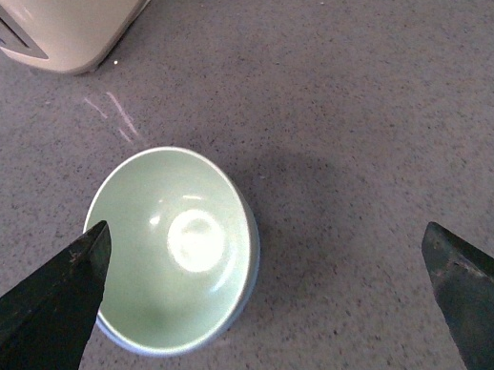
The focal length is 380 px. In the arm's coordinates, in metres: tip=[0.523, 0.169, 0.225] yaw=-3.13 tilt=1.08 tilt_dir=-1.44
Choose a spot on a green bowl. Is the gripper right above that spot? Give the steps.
Green bowl: pixel (182, 273)
Going straight down, the gripper lands at: (296, 325)
Error right in the picture ≈ -0.088 m
Error up in the picture ≈ 0.038 m
Picture right, in the arm's axes = (cos(yaw), sin(yaw)) = (cos(-3.13), sin(-3.13)) = (-1.000, -0.012)
Picture up, in the arm's axes = (-sin(yaw), cos(yaw)) = (0.012, -1.000)
Move = error right · picture right + error up · picture up = -0.088 · (-1.000, -0.012) + 0.038 · (0.012, -1.000) = (0.088, -0.037) m
Goal = tip + move = (0.523, 0.169) + (0.088, -0.037) = (0.611, 0.132) m
Length of the move = √(0.088² + (-0.037)²) = 0.095 m
Lined up (within 0.02 m)? 0.095 ≥ 0.02, so no
